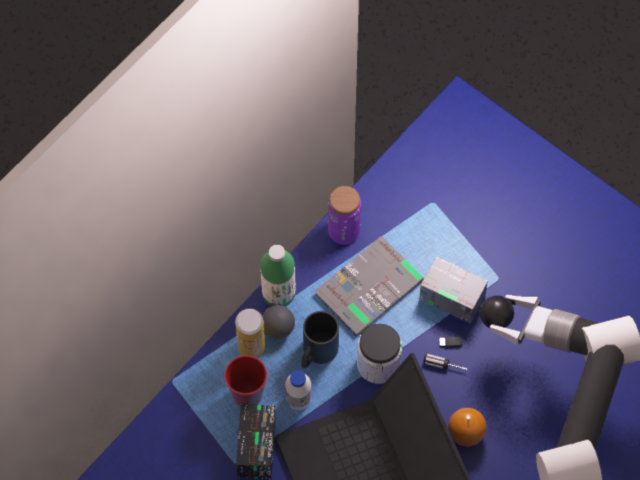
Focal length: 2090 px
If I'm looking through this camera, how far away is the mug at [320, 338]? In cm, please. Just the number.
413
If I'm looking through this camera, how far away is the bottle at [298, 390]? In cm, please. Just the number.
399
If I'm looking through this camera, how far away is the ball at [278, 322]? In cm, please. Just the number.
408
If I'm looking through this camera, how far away is the box at [256, 441]? In cm, please. Just the number.
396
If I'm looking through this camera, how far away is the spot at pixel [313, 26]? In cm, please. Just the number.
435
If I'm looking through this camera, how far away is the spot at pixel [0, 45]? In cm, please. Just the number.
545
Distance from camera to the spot at pixel [383, 388]: does it exceed 500 centimeters? Write 1 for yes and 0 for no.
0
